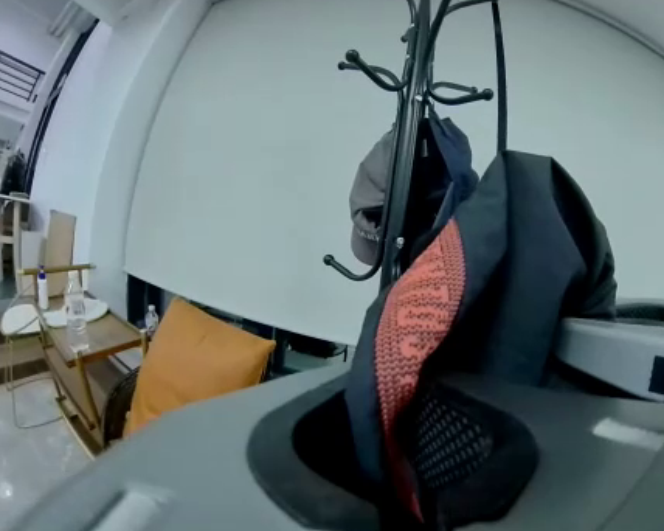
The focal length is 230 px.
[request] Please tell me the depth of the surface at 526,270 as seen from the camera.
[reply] About 0.08 m.
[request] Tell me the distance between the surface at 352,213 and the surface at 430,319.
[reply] 0.36 m or so.
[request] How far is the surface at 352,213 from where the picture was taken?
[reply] Around 0.41 m.
